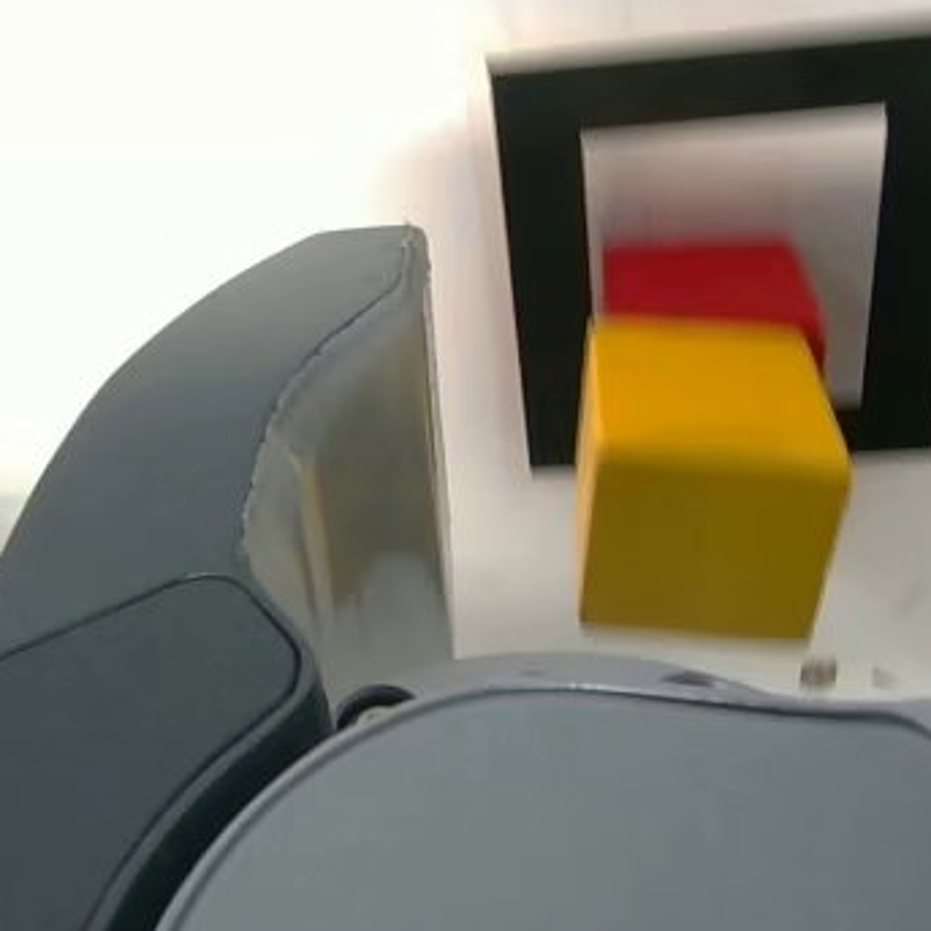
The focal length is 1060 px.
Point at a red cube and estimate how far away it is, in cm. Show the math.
Location: (715, 278)
Edges: (603, 253), (819, 307)
Apparent size = sqrt((819 - 603)^2 + (307 - 253)^2) = 223 px
True size ≈ 4.7 cm
Depth = focal length * true size / apparent size = 1060 * 4.7 / 223 = 22.3 cm
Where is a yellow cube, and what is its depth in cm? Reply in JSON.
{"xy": [715, 468], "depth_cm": 17.2}
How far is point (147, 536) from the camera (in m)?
0.079
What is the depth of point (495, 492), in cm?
27.4
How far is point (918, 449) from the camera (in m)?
0.253
